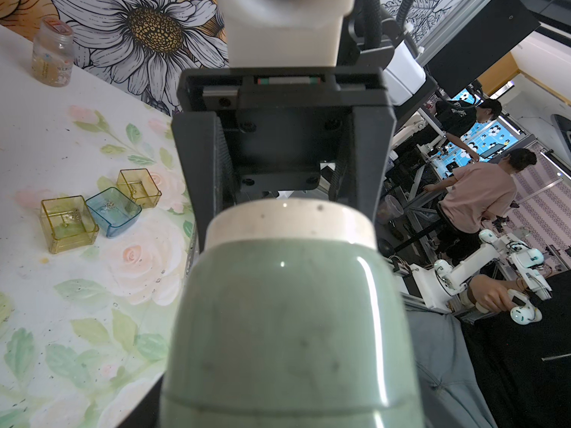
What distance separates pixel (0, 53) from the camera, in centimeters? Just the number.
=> 43.1
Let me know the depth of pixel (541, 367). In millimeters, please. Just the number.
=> 728
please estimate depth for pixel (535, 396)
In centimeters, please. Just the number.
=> 71.3
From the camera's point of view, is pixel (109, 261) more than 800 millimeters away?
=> no
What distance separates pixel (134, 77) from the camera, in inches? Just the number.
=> 23.4
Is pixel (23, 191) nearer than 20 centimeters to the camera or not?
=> no
